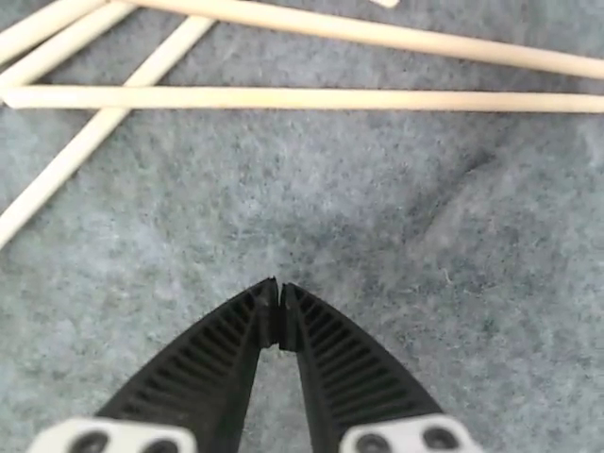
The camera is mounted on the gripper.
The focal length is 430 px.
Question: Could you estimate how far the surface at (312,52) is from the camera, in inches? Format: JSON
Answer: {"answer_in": 5.0}

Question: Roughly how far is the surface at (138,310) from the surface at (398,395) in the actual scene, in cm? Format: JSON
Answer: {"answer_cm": 8.2}

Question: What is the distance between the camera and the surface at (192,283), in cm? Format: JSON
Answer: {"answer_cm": 13.1}

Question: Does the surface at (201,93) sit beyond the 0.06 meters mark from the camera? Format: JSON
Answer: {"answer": true}

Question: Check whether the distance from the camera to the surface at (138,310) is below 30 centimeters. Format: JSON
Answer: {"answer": true}

